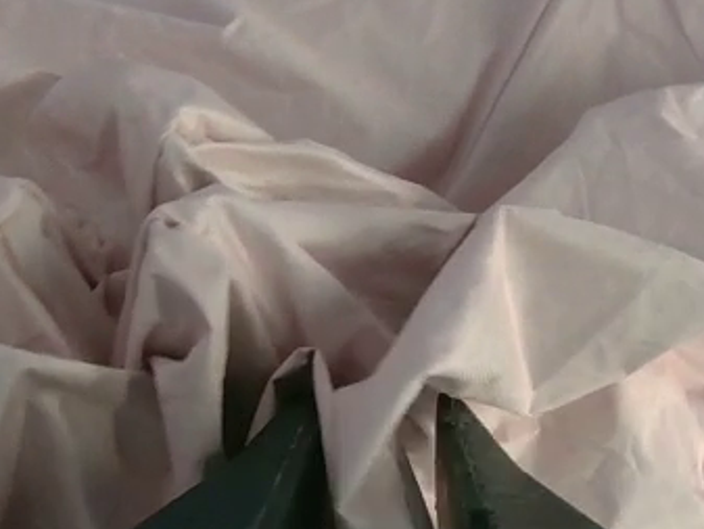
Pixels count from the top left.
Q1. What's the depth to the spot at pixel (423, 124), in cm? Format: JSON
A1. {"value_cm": 20.4}

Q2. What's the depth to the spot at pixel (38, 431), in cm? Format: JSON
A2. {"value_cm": 11.3}

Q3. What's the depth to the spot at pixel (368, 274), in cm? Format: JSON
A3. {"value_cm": 14.8}

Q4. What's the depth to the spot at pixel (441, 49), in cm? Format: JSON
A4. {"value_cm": 20.5}

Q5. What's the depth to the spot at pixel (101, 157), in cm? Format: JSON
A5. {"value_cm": 15.7}

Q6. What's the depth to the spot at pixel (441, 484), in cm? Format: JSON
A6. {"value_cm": 12.2}

